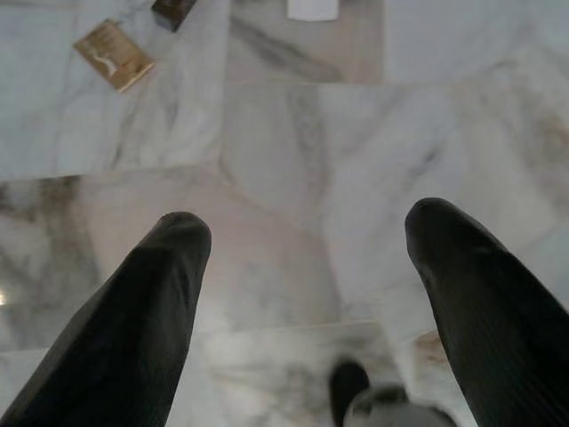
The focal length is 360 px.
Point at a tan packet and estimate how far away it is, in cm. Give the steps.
Pixel: (114, 54)
Endpoints: (97, 70), (129, 39)
Apparent size = √((129 - 97)² + (70 - 39)²) = 45 px
Real size ≈ 8.7 cm
Distance = focal length · real size / apparent size = 360 · 8.7 / 45 = 69.6 cm
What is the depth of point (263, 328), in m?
0.641
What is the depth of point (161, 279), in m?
0.068
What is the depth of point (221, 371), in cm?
63.2
